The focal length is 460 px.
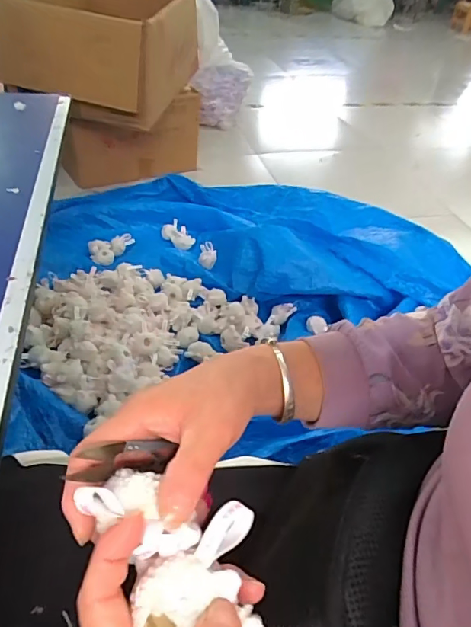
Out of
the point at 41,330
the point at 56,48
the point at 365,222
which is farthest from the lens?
the point at 365,222

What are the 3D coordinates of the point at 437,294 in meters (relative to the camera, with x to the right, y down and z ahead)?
(0.488, -0.047, 1.141)

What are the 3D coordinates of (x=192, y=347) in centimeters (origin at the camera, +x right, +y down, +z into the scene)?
(-9.9, 7.6, 105.7)

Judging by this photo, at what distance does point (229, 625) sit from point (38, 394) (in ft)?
2.586

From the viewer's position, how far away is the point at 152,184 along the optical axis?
1.581 meters

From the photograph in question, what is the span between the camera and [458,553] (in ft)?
0.811

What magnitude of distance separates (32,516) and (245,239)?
3.072 feet

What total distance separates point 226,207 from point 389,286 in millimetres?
572

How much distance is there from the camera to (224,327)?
1.098 m

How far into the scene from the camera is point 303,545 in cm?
31.6

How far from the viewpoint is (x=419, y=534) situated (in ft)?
0.937

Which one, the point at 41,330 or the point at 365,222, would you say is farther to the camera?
the point at 365,222

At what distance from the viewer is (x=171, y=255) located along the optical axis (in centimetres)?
128.7

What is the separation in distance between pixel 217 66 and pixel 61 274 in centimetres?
124.9

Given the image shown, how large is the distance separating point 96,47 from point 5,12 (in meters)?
0.253

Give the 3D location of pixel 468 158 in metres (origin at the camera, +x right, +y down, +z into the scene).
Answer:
(1.041, -0.694, 2.096)

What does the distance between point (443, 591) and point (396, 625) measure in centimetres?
3.6

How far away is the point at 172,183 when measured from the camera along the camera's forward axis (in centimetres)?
157.4

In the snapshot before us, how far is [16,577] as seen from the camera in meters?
0.340

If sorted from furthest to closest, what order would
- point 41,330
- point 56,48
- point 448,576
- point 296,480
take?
point 56,48, point 41,330, point 296,480, point 448,576

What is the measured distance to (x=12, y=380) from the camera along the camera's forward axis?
34.4 cm

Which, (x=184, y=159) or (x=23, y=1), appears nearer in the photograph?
(x=23, y=1)

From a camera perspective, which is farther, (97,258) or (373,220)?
(373,220)
